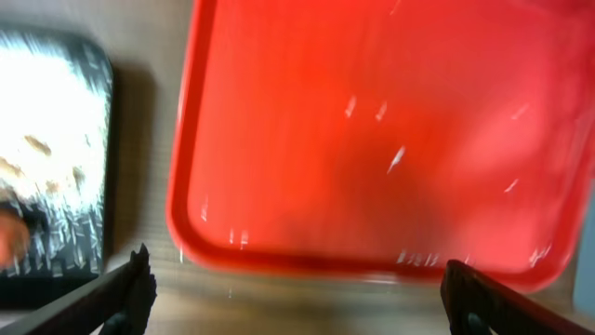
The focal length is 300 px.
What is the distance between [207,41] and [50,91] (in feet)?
0.379

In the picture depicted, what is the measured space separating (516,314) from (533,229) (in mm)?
332

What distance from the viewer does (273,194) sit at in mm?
257

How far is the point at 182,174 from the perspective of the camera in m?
0.233

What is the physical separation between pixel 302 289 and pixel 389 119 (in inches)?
6.82

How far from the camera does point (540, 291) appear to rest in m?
0.336

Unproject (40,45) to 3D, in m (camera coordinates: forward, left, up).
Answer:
(0.208, 0.179, 0.086)

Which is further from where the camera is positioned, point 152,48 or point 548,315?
point 152,48

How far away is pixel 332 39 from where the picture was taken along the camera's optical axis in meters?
0.250

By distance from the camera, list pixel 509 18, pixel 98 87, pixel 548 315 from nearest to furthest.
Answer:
pixel 548 315, pixel 98 87, pixel 509 18

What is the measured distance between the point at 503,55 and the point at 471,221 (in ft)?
0.539

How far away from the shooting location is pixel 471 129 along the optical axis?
0.947ft

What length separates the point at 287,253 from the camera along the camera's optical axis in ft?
0.877

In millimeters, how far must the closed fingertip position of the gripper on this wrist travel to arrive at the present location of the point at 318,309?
212

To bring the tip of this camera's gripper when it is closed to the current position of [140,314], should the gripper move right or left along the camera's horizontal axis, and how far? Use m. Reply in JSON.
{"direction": "left", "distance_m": 0.046}

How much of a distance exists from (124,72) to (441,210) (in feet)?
0.987

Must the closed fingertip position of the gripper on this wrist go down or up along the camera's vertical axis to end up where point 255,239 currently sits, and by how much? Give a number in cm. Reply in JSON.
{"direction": "down", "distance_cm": 2.7}

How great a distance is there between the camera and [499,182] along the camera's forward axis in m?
0.304

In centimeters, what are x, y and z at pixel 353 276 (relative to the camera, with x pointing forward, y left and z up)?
(27.8, -5.2, -10.0)

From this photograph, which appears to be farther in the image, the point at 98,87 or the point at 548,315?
the point at 98,87

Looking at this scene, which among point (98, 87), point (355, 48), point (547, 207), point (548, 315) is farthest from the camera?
point (547, 207)

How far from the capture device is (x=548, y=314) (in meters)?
0.061

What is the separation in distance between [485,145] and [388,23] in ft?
0.499

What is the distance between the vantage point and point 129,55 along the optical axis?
0.223m

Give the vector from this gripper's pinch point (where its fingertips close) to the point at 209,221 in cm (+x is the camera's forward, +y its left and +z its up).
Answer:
(15.4, 7.2, -0.9)

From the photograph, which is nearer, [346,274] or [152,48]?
[152,48]

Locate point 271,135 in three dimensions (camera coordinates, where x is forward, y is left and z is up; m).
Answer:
(0.250, 0.021, 0.028)
